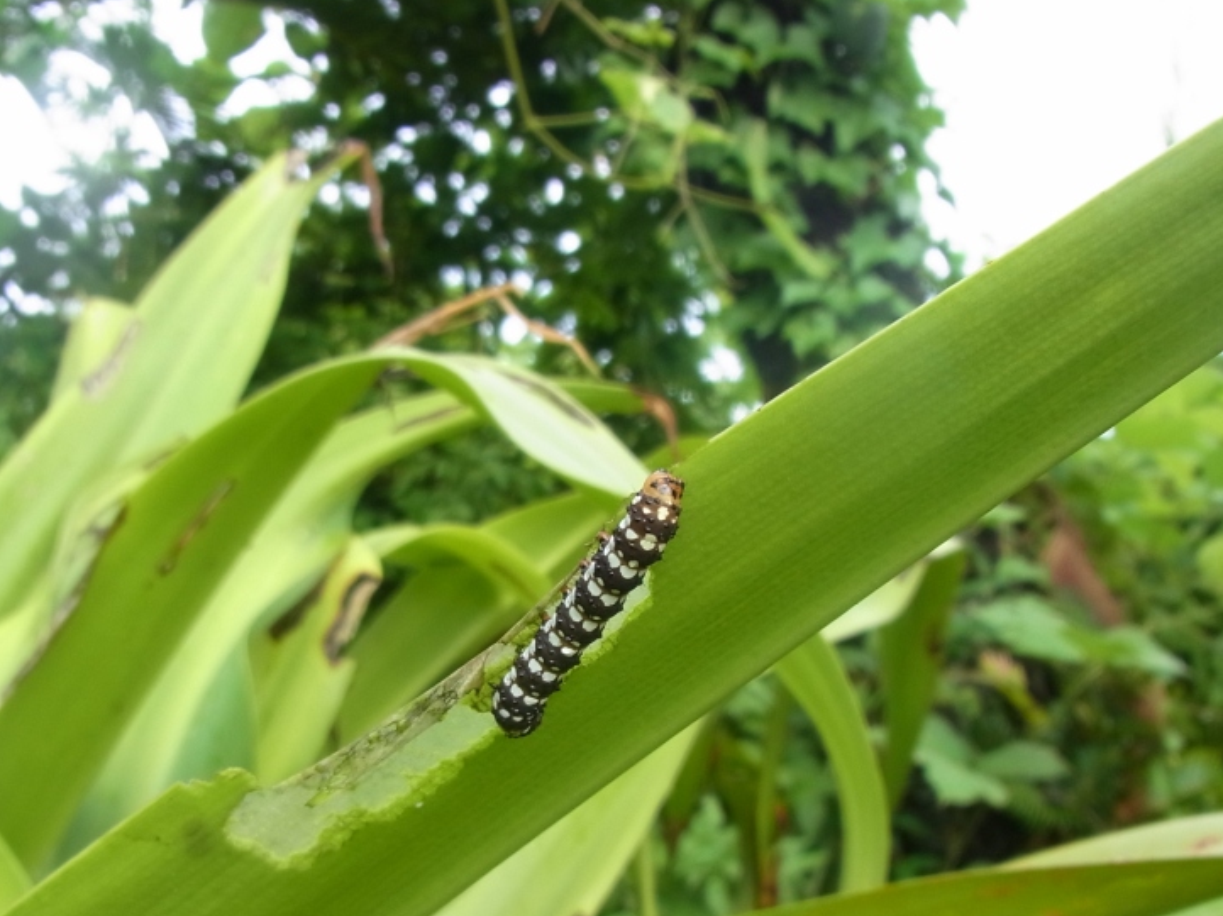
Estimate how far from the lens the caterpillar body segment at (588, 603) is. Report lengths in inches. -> 6.5in
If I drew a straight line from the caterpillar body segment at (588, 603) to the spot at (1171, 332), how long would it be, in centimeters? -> 7.3cm
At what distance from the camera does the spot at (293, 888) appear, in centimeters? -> 16.7cm
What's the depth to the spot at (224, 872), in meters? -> 0.167m
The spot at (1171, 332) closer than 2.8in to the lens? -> no
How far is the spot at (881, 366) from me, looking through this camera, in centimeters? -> 15.7cm
